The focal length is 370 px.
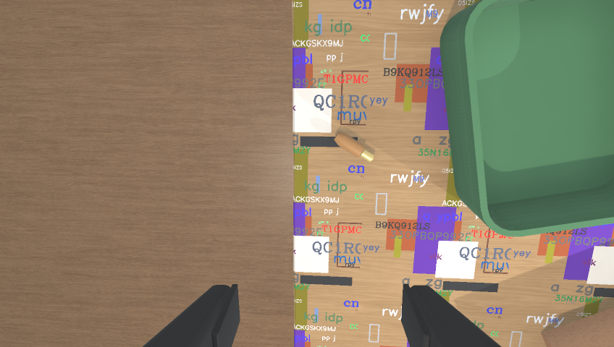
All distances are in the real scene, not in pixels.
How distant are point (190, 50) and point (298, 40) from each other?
1043mm

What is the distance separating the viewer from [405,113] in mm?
373

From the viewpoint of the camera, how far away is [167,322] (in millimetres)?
1564

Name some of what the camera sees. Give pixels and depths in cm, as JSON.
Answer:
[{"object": "bin", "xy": [532, 113], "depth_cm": 36.0}, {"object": "plug", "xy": [352, 146], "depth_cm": 37.0}]

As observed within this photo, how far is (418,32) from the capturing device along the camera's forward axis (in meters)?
0.35

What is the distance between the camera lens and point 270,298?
1.50m

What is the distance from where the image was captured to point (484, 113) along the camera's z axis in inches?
14.32

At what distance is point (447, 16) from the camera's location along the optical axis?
34.8 cm

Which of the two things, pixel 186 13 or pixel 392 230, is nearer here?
pixel 392 230

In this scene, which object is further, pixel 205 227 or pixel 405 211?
pixel 205 227

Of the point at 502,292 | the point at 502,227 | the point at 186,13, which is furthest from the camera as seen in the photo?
the point at 186,13

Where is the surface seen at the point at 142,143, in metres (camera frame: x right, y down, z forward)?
(-0.609, -0.111, 1.379)

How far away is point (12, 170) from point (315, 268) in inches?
60.82

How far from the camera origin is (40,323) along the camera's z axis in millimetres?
1614

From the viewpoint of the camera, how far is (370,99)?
14.63 inches

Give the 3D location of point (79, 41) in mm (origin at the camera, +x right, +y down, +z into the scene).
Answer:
(-796, -462, 1305)

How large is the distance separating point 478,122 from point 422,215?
0.13 metres

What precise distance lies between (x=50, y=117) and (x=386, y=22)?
1.45m
